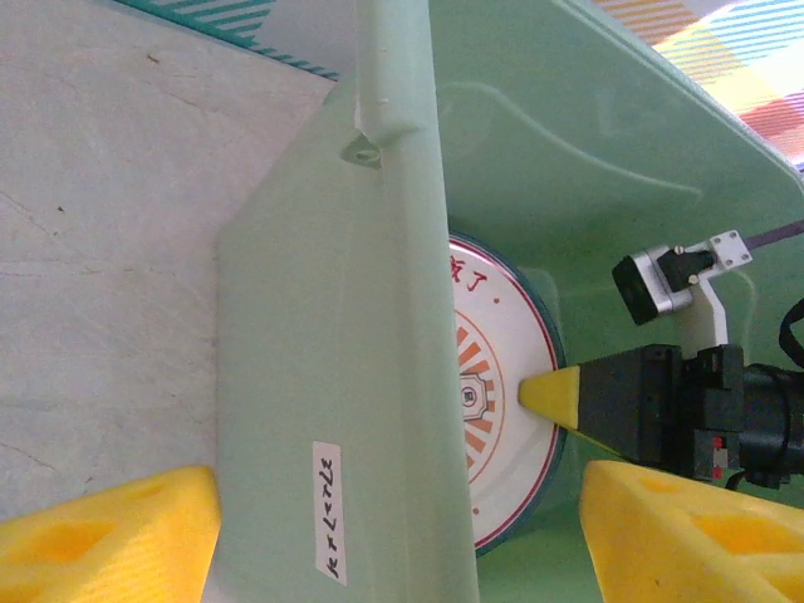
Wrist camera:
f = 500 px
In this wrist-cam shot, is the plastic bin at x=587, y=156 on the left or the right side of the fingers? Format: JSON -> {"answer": "right"}
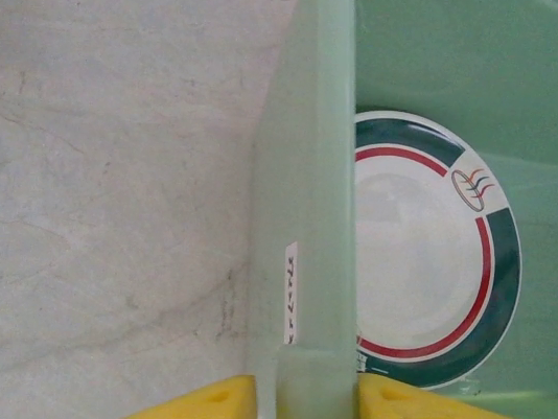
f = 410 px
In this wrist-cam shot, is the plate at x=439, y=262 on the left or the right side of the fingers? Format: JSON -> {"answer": "right"}
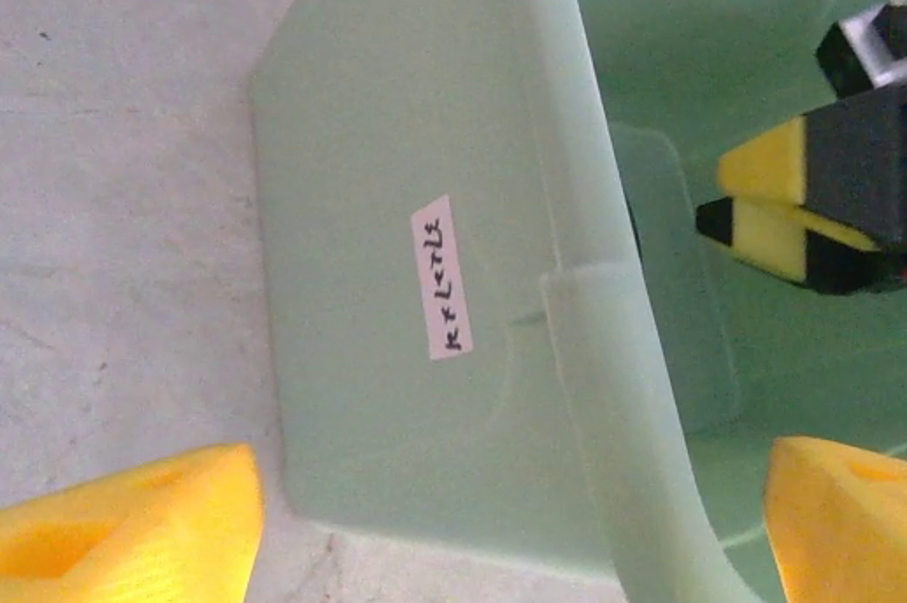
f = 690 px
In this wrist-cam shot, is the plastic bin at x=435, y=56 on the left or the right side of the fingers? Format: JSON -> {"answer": "left"}
